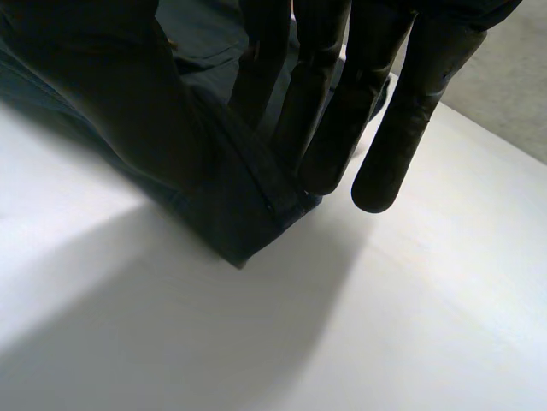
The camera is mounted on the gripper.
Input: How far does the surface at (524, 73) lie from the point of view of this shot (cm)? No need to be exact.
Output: Roughly 55 centimetres from the viewpoint.
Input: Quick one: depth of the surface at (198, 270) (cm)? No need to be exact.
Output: Roughly 23 centimetres from the viewpoint.
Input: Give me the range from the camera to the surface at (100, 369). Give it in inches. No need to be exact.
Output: Depth: 7 inches.
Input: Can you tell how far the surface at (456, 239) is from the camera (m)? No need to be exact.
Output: Looks like 0.34 metres.
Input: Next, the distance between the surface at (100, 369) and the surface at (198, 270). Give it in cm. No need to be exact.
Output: Close to 8 centimetres.
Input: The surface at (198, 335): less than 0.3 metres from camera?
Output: Yes
